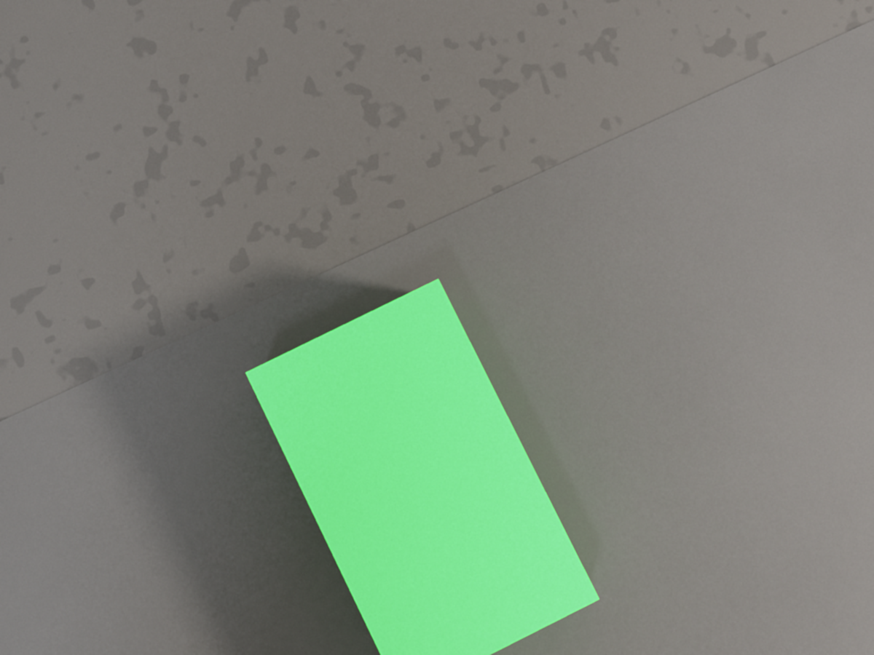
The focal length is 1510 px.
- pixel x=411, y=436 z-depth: 11.3 inches
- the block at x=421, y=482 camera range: 11.3 inches
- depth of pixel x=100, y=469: 12.1 inches
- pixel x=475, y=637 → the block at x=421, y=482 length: 1.2 inches
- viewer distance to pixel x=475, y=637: 11.1 inches
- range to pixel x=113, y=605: 12.0 inches
